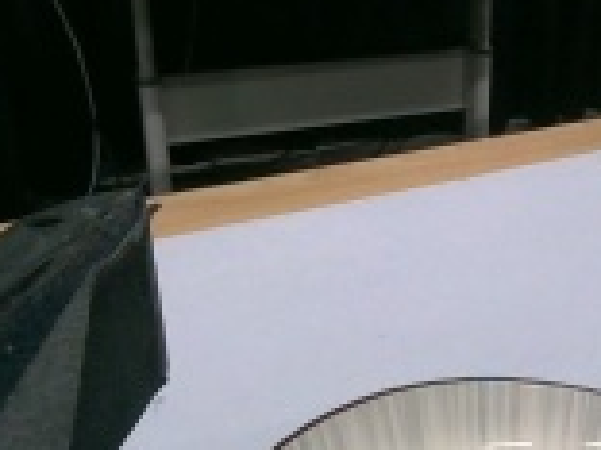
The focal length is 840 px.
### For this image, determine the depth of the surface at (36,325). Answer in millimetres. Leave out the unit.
75

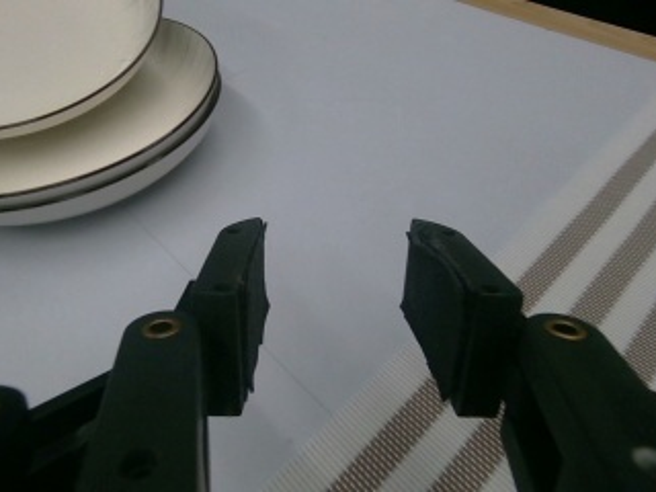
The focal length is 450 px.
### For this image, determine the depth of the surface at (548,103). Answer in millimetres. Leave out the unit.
290

